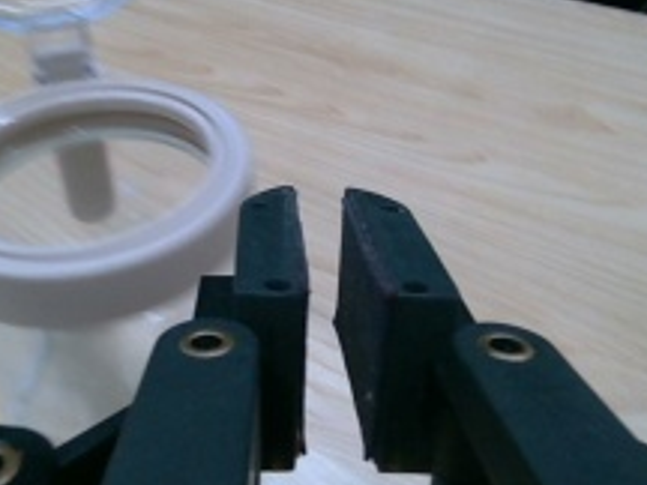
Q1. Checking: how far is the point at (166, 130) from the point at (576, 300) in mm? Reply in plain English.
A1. 166 millimetres

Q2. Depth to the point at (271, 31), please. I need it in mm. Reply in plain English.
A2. I'd say 424 millimetres.

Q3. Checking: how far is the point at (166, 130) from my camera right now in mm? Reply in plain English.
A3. Looks like 174 millimetres.

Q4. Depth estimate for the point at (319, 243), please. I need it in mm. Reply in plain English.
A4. Close to 268 millimetres.

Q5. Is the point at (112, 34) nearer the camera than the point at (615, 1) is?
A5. yes

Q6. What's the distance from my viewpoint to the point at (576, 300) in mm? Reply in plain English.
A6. 253 millimetres from the camera.

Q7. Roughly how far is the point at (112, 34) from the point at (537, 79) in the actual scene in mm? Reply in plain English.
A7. Somewhere around 268 millimetres.

